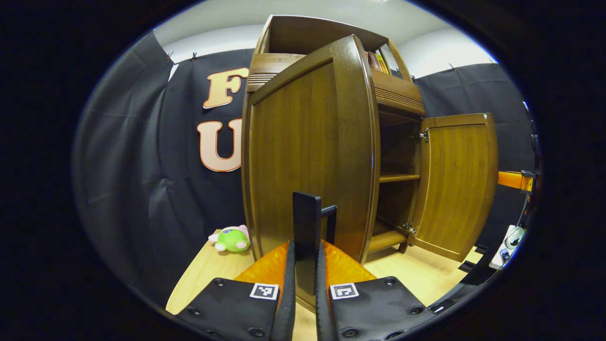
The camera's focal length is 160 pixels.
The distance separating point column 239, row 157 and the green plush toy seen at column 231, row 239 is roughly 18.9 inches.
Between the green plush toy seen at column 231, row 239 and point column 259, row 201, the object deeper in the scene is the green plush toy seen at column 231, row 239.
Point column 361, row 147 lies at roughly 5.5 inches from the camera.
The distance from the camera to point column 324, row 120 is 6.8 inches.
